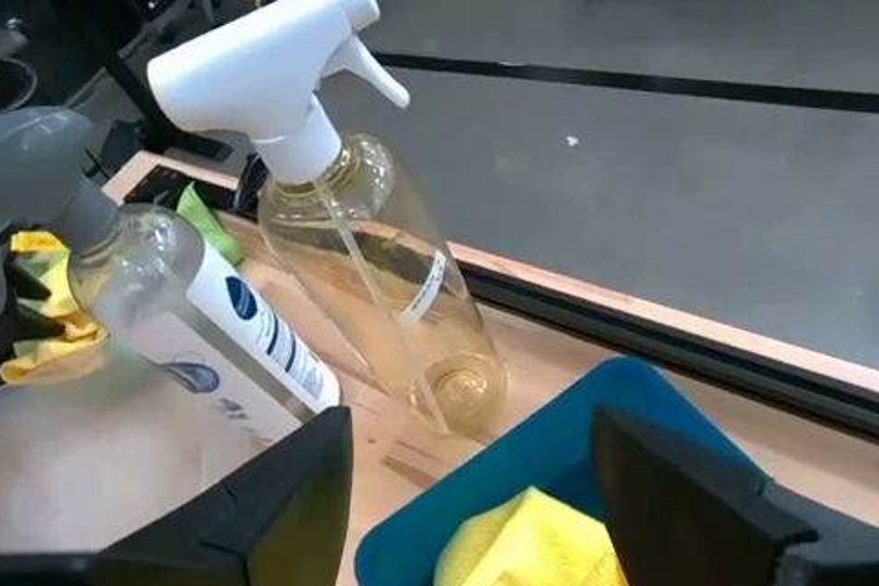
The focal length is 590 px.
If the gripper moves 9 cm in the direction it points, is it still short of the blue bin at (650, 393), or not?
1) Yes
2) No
1) Yes
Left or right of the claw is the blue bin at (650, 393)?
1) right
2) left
1) right
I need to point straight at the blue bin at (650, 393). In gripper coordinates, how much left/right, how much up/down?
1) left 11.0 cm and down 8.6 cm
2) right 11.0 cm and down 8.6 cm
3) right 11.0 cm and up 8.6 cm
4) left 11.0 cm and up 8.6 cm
2) right 11.0 cm and down 8.6 cm
